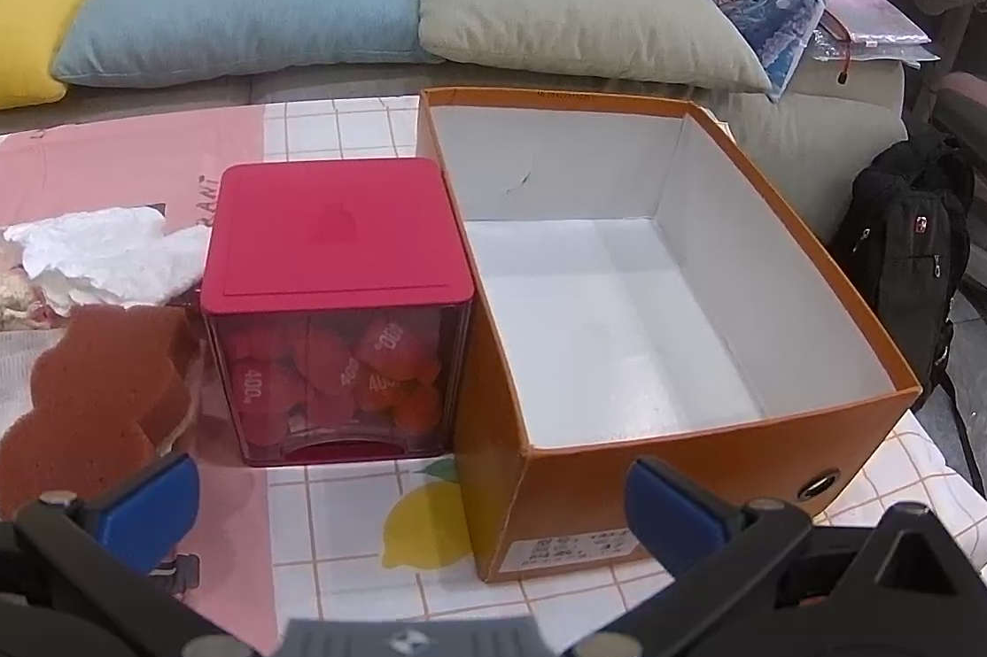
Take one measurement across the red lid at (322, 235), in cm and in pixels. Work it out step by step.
Actual size ≈ 11.9 cm
Edge pixels: (211, 240), (458, 229)
Size in pixels = √((458 - 211)² + (240 - 229)²) = 247 px
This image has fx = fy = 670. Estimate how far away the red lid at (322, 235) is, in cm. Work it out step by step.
Distance = focal length × actual size / size in pixels = 670 × 11.9 / 247 = 32.3 cm
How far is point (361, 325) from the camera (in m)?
0.30
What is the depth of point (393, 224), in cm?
32.2
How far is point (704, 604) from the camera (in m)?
0.06
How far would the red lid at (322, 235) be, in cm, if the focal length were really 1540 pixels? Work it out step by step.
Distance = focal length × actual size / size in pixels = 1540 × 11.9 / 247 = 74.2 cm
